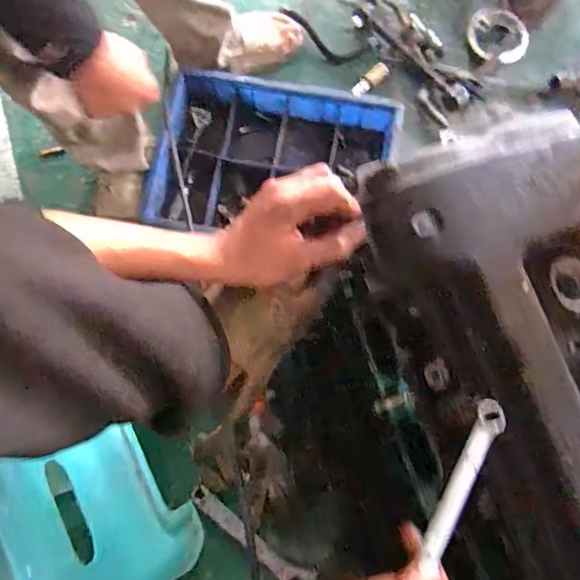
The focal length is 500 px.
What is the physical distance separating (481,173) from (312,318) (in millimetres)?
179

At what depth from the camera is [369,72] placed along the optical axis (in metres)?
1.029

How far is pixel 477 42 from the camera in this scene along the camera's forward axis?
1.064 m

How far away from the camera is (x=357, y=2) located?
3.557 feet

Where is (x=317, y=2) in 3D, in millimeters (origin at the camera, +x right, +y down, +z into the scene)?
(61, -641, 1088)

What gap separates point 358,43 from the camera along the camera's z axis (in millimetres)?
1038

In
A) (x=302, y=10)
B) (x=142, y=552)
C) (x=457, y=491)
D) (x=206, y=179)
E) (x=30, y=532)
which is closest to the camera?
(x=457, y=491)

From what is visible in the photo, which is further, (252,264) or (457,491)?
(252,264)

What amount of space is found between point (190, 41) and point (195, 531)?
0.891m

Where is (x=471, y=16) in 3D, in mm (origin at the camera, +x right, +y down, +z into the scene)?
(391, -591, 1067)

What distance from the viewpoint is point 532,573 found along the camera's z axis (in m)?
0.370

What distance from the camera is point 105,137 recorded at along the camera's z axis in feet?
2.783

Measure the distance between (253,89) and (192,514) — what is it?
2.533 ft

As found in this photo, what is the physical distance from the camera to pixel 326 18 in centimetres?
107.6

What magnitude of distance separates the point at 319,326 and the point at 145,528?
19.44 inches

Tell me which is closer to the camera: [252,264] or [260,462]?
[252,264]

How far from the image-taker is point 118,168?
0.891 metres

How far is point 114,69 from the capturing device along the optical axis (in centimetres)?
43.3

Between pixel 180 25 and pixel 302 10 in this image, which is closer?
pixel 180 25

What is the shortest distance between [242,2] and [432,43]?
425mm

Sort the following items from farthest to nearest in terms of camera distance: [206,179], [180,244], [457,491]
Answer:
[206,179]
[180,244]
[457,491]

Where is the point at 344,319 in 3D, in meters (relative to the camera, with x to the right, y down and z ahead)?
(0.048, 0.025, 0.449)

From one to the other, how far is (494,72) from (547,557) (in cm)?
99.2
